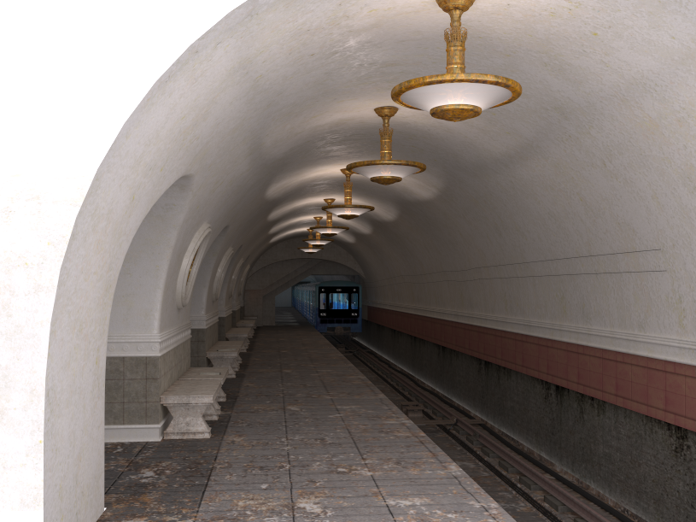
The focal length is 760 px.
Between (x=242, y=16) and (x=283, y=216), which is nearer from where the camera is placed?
(x=242, y=16)

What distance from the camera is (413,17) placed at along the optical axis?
6318mm

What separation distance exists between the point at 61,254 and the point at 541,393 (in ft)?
28.2

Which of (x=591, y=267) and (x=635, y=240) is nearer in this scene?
(x=635, y=240)

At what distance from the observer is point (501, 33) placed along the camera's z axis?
21.7 feet

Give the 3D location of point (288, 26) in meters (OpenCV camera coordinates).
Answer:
(-0.43, -1.69, 5.53)

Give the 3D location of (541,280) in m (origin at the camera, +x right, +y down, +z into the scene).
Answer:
(3.04, 0.31, 11.87)

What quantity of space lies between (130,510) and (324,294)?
29142mm

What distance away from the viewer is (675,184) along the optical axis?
7218 mm

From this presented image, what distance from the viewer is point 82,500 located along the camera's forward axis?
5259 mm

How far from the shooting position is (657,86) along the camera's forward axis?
6.31 m

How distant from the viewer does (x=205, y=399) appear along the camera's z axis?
881cm

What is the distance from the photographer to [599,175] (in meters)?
8.43

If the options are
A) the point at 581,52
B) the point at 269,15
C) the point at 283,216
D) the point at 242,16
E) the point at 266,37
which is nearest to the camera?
the point at 242,16

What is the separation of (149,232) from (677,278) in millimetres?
5690

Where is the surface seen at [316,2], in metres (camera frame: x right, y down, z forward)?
(-0.22, -1.80, 5.34)

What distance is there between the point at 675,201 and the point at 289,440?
4.88m

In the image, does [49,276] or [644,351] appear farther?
[644,351]

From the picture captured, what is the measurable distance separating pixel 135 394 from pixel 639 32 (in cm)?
637

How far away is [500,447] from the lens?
1210cm

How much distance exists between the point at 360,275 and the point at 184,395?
2544 centimetres

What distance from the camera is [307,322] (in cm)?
3872

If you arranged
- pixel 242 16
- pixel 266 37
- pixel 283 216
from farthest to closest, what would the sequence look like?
pixel 283 216, pixel 266 37, pixel 242 16
